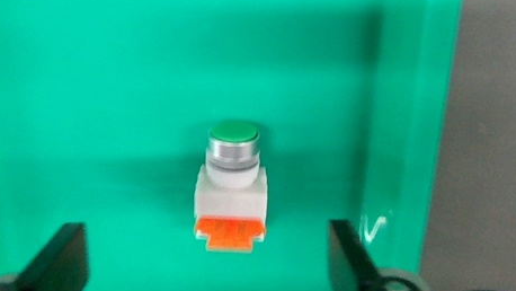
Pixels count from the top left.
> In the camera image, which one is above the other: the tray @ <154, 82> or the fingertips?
the tray @ <154, 82>
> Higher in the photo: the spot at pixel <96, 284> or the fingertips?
the fingertips
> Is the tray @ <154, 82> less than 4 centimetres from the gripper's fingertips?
no
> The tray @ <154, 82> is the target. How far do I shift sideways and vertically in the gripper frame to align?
left 3.3 centimetres; up 5.8 centimetres
